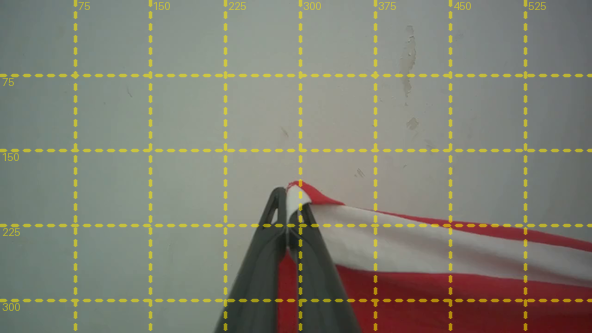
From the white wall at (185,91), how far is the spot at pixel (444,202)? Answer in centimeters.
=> 39.9 cm
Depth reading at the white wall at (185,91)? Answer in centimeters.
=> 29.3 cm
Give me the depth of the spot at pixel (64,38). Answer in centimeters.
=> 27.2 cm
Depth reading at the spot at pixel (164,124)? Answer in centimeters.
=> 29.9 cm
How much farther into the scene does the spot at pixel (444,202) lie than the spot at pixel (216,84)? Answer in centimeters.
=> 4.4 cm
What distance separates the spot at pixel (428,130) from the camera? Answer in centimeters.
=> 31.8 cm
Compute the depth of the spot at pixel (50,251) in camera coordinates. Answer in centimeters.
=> 32.4 cm
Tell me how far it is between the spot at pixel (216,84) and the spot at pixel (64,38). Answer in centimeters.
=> 20.2 cm
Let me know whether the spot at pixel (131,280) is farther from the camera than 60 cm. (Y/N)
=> N
